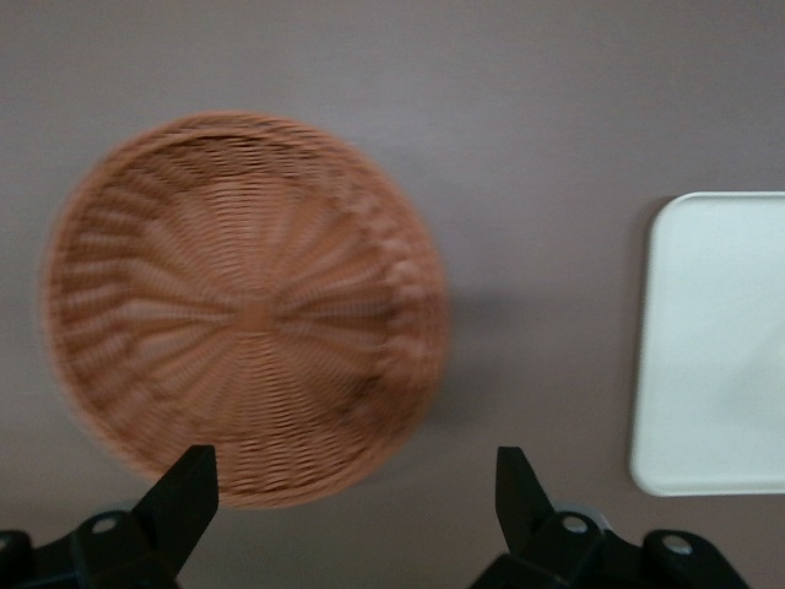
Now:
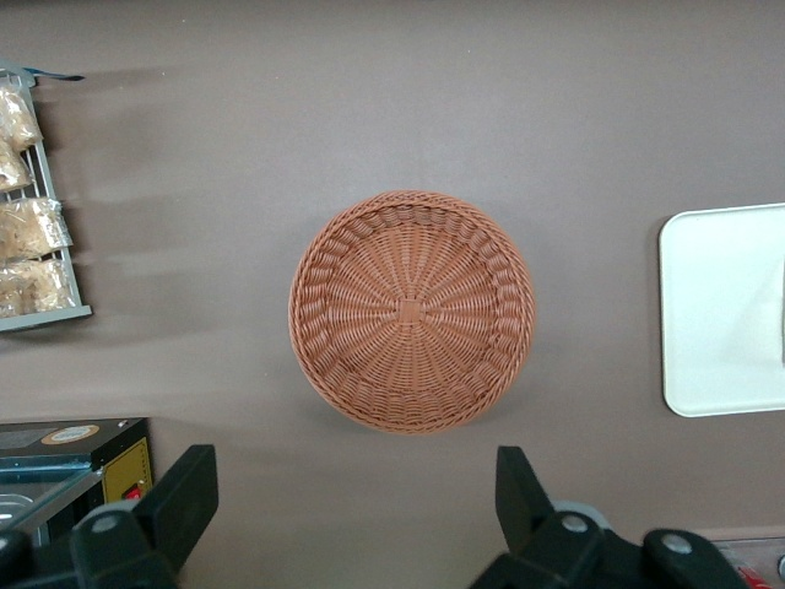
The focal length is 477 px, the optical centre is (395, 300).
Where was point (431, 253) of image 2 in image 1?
[294, 223]
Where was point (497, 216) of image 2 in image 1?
[405, 173]
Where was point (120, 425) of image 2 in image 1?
out of view
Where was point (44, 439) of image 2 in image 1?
out of view
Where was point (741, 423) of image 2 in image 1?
[735, 505]
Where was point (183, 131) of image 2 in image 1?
out of view
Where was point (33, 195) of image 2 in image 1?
out of view
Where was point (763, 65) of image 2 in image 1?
out of view
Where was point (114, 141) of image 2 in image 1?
out of view
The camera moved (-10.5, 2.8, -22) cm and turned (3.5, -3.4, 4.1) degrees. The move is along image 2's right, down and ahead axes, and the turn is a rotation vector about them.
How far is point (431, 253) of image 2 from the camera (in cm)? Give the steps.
Match in image 1: (294, 223)
Lens distortion: small
With the camera's turn undone = (294, 223) rotated by (-3.5, 3.4, -4.1) degrees = (320, 260)
Parallax in x = 320 - 431 = -111 px
Pixels from centre = 320 - 395 = -75 px
Depth = (focal length * move right - pixels from centre * move ahead) / parallax = (477 * (-10.5) - (-75) * (-22)) / (-111) = (-5008.5 - 1650) / (-111) = -6658.5 / (-111) = 60.0 cm
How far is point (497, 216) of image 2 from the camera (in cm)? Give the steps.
Match in image 1: (405, 173)
Lens distortion: small
With the camera's turn undone = (405, 173) rotated by (-3.5, 3.4, -4.1) degrees = (425, 202)
Parallax in x = 425 - 497 = -72 px
Pixels from centre = 425 - 395 = 30 px
Depth = (focal length * move right - pixels from centre * move ahead) / parallax = (477 * (-10.5) - 30 * (-22)) / (-72) = (-5008.5 - (-660)) / (-72) = -4348.5 / (-72) = 60.4 cm
